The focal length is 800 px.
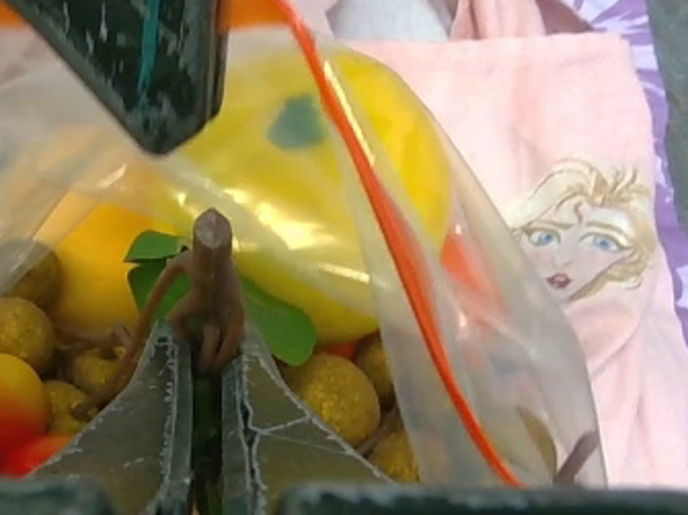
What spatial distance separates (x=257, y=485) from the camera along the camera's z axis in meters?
0.075

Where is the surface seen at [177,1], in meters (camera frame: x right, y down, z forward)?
(-0.025, -0.038, 0.115)

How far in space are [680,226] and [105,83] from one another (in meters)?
0.354

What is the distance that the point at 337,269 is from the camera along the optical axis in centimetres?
18.7

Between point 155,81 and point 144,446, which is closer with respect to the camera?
point 144,446

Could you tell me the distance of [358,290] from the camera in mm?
187

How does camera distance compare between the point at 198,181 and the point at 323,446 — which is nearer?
the point at 323,446

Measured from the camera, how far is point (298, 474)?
0.080 meters

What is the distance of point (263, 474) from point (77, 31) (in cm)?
7.5

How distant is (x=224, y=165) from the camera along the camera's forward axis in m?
0.189

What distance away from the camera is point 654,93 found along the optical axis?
0.443m

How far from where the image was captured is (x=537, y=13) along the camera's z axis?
1.338 feet

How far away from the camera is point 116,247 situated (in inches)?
7.44

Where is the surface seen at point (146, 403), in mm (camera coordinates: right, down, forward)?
(-25, 18, 99)

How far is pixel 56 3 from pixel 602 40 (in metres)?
0.320

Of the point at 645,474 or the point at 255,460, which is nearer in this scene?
the point at 255,460

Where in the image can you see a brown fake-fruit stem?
[216, 257]

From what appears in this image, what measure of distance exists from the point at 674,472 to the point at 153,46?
288 mm
